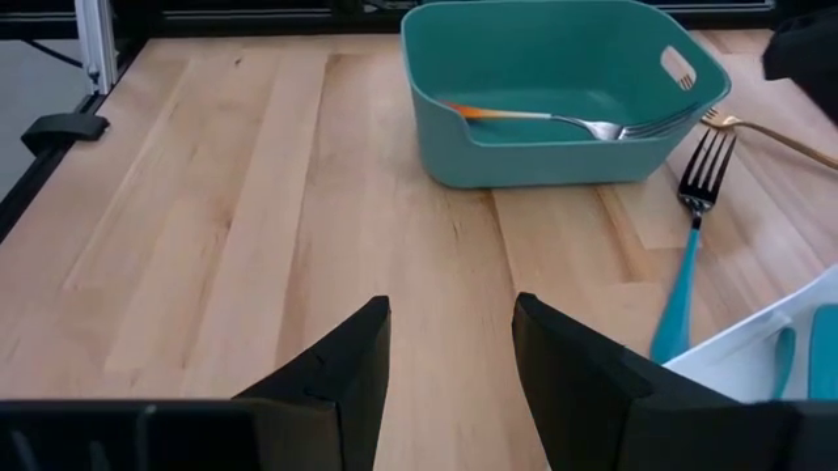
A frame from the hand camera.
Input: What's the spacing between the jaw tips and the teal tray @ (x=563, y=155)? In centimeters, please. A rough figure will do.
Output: Roughly 20 cm.
